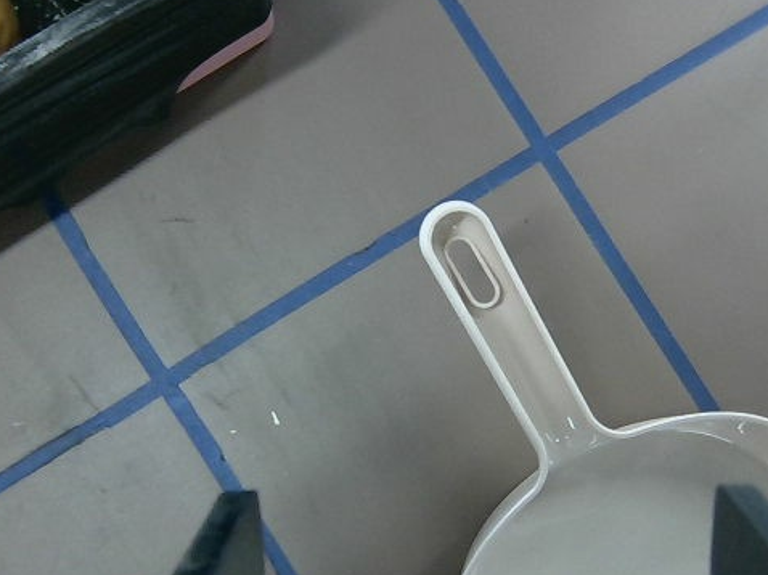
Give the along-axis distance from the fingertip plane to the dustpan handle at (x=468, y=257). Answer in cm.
Approx. 25.3 cm.

